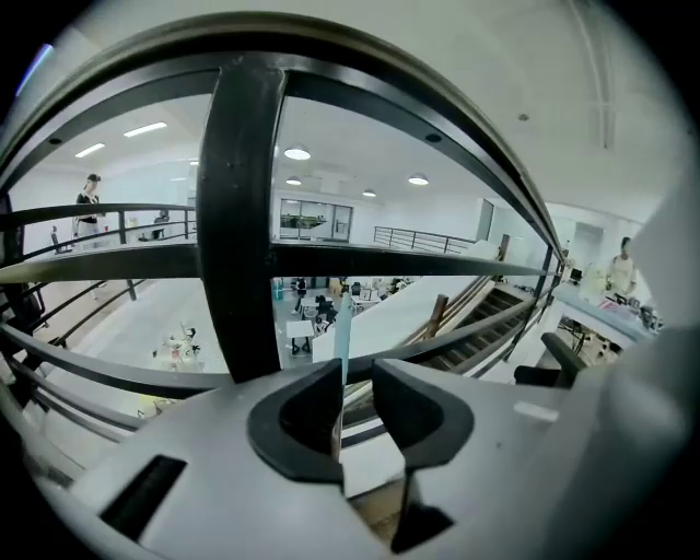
Locate a thick post and estimate the distance from the camera (centimetres). Answer: (246, 218), 10.7 centimeters
Looking at this photo, what's the depth of the spot at (246, 179)? I need it in centimetres. Answer: 9.7 centimeters
Say the depth of the spot at (207, 225). I need it in centimetres. Answer: 9.7 centimeters
